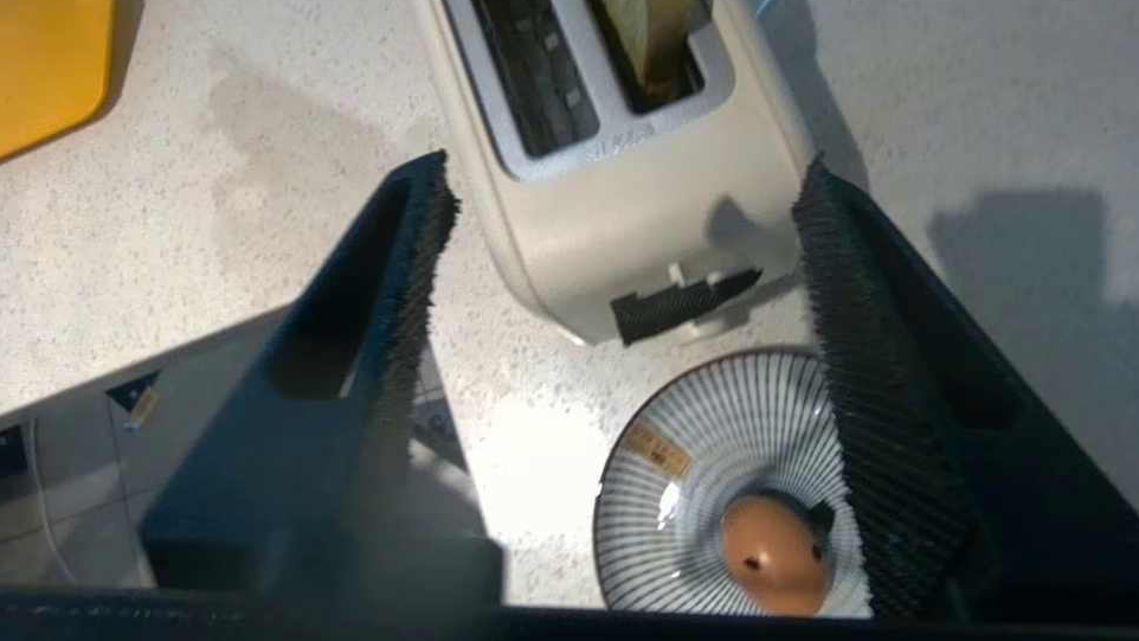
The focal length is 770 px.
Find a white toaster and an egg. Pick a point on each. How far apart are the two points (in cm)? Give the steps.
White toaster: at (629, 187), depth ≈ 28.0 cm
Egg: at (771, 549), depth ≈ 35.4 cm
Gap across the image ≈ 17.9 cm
Depth gap = 35.4 - 28.0 = 7.4 cm
Distance = √(gap across the image² + depth gap²) = √(17.9² + 7.4²) = 19.4 cm
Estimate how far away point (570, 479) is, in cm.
42.4
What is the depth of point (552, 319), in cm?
30.3
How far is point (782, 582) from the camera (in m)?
0.35
